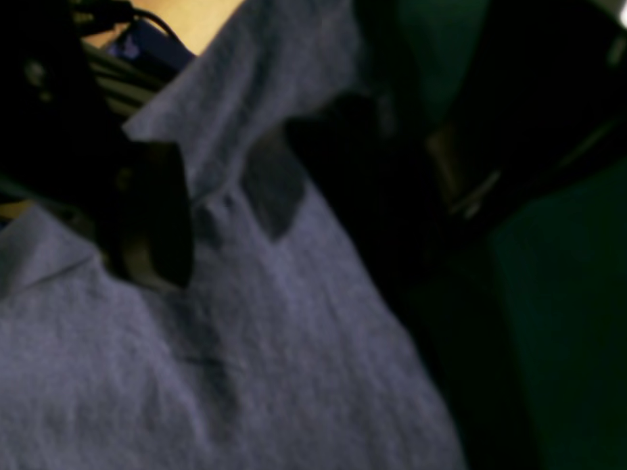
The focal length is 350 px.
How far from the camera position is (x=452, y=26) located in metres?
0.11

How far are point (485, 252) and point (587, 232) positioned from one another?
0.071 ft

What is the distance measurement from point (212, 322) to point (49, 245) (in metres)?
0.18

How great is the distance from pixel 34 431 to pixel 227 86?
0.798ft

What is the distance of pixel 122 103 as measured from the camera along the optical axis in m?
0.33

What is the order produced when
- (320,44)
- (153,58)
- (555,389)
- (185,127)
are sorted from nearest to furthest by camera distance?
(555,389), (320,44), (185,127), (153,58)

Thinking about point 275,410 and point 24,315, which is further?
point 24,315

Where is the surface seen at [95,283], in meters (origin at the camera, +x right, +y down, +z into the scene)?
(-0.119, 0.027, 0.185)

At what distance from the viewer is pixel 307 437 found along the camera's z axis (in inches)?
4.63

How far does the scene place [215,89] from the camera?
14.8cm

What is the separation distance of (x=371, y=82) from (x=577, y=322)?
85 mm

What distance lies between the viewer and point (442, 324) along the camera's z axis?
0.326 ft

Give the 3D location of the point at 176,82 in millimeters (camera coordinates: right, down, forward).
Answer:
(-63, -71, 159)

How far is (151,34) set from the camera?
1.137 feet

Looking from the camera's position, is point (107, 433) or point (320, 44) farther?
point (107, 433)

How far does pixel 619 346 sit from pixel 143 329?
0.542 feet

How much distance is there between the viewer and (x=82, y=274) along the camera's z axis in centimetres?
19.2

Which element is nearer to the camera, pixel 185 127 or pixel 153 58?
pixel 185 127

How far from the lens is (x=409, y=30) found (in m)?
0.12

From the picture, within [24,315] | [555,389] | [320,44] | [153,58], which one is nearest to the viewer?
[555,389]

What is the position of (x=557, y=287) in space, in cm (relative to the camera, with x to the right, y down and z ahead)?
(6.1, 1.3, 9.9)

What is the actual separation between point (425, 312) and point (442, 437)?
0.03 meters

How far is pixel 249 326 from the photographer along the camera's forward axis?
4.75 inches
